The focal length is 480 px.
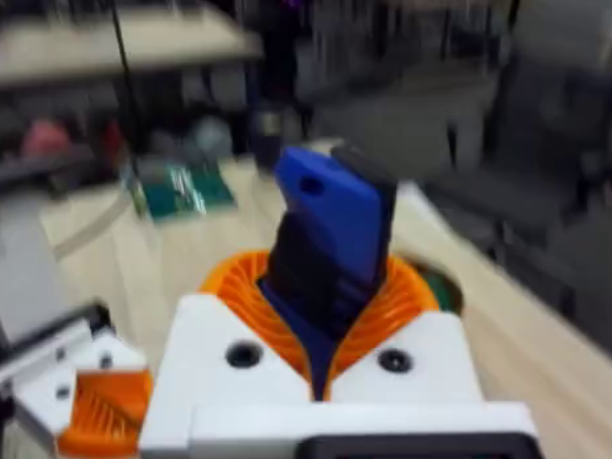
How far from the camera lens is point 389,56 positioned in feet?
13.177

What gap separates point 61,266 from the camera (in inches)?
30.20

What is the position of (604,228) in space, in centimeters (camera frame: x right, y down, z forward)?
(165.0, -0.8, 266.4)

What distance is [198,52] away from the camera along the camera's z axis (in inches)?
81.49

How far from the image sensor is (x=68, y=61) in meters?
1.956

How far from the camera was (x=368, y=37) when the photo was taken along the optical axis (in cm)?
400.2

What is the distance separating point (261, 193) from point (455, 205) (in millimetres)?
1147

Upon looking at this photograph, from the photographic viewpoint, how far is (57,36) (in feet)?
7.583

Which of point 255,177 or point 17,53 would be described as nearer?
point 255,177

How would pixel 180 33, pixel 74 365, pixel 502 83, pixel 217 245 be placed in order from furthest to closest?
1. pixel 180 33
2. pixel 502 83
3. pixel 217 245
4. pixel 74 365

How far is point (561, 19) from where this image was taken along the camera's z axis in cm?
403.0

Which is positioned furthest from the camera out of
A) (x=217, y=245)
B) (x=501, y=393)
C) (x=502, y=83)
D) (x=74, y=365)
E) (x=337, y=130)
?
(x=337, y=130)

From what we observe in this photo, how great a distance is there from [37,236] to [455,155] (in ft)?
6.212

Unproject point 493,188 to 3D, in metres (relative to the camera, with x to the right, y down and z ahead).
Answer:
(0.750, -0.165, 1.927)

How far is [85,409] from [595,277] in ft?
8.215

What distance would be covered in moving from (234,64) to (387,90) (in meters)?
2.152

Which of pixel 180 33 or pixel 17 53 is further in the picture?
pixel 180 33

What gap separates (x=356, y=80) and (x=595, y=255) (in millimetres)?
2073

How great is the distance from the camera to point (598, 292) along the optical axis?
221.1 centimetres

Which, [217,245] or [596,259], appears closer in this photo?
[217,245]

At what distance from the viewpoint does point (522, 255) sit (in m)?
2.445

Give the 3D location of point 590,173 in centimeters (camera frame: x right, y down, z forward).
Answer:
(99.3, -19.5, 168.1)

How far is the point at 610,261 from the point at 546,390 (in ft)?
7.230
